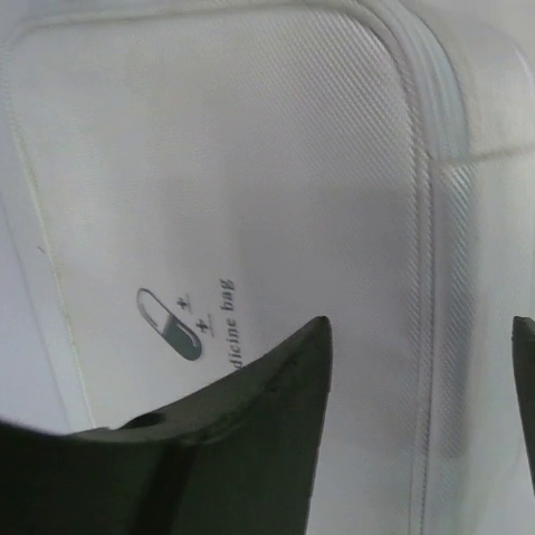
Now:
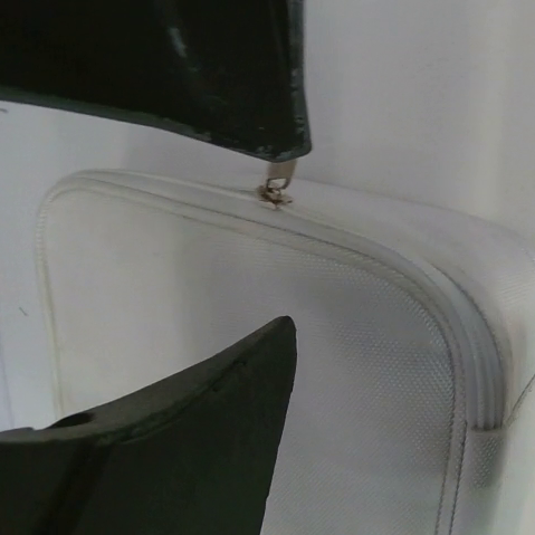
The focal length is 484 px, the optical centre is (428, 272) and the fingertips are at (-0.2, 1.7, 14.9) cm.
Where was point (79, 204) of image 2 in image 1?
[39, 46]
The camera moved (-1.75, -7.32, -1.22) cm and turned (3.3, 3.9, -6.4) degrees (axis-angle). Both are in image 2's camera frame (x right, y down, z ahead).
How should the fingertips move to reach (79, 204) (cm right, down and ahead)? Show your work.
Same point in image 1: (39, 46)
Lens distortion: small
Without the rotation = (39, 46) rotated by (-3.3, -3.9, 6.4) degrees = (22, 23)
Disparity in y = 23 - 204 = -181 px
Pixels from centre = 23 - 272 = -249 px
Depth = (focal length · move down - pixels from centre · move ahead) / disparity = (484 · (-7.32) - (-249) · (-1.22)) / (-181) = (-3542.88 - 303.78) / (-181) = -3846.66 / (-181) = 21.3 cm
Right of the camera ≈ -15.6 cm
Down from the camera ≈ -3.0 cm
Offset = (right, down, depth) - fingertips = (-15.6, -3.0, 21.3) - (-0.2, 1.7, 14.9) = (-15.4, -4.7, 6.4) cm
Would closing now pinch that exact spot? no
